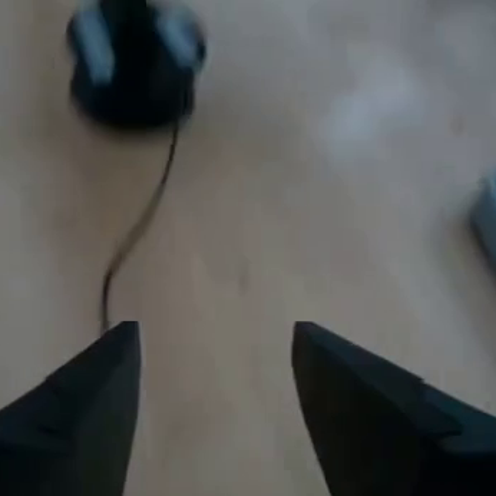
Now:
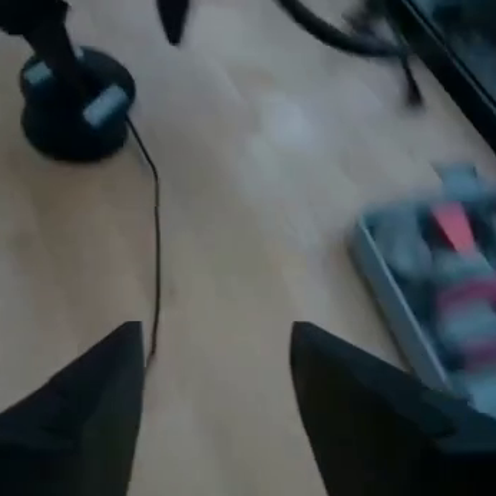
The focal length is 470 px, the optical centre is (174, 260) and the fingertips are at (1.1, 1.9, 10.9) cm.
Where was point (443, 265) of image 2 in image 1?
out of view
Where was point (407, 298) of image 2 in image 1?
out of view
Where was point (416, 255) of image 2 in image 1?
out of view
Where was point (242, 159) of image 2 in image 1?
[331, 121]
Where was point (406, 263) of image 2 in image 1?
out of view
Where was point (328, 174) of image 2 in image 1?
[441, 135]
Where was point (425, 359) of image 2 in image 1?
out of view
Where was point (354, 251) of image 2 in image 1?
[480, 226]
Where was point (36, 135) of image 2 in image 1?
[86, 98]
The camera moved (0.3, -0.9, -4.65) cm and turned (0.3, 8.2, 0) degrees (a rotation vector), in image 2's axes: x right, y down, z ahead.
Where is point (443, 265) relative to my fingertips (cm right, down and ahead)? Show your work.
Same point in image 1: out of view, so can't triangulate
Depth by eye ≈ 29.5 cm
Right of the camera ≈ 17.1 cm
Down from the camera ≈ 0.3 cm
Offset = (right, down, depth) − fingertips = (17.1, 0.3, 29.5) − (1.1, 1.9, 10.9) = (16.0, -1.6, 18.6) cm
Between the fingers? no
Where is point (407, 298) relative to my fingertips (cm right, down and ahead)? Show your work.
Same point in image 1: out of view, so can't triangulate
Depth by eye ≈ 27.9 cm
Right of the camera ≈ 14.0 cm
Down from the camera ≈ 2.3 cm
Offset = (right, down, depth) − fingertips = (14.0, 2.3, 27.9) − (1.1, 1.9, 10.9) = (12.9, 0.4, 17.0) cm
Between the fingers? no
